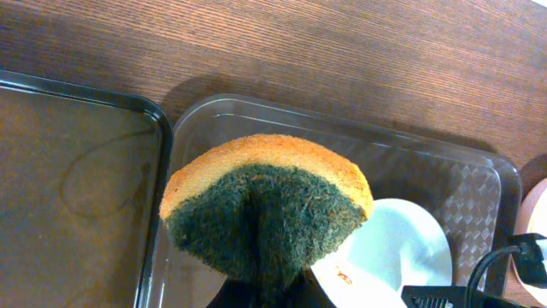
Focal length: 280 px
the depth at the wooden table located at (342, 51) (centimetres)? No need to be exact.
27 centimetres.

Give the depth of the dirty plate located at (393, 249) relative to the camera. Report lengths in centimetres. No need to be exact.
30 centimetres, roughly.

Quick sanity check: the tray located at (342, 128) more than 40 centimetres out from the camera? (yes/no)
No.

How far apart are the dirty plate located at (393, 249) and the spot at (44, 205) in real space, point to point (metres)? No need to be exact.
Straight line: 0.31 metres.

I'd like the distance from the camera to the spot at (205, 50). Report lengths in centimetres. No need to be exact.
It's 23 centimetres away.

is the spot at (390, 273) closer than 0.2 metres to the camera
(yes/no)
No.

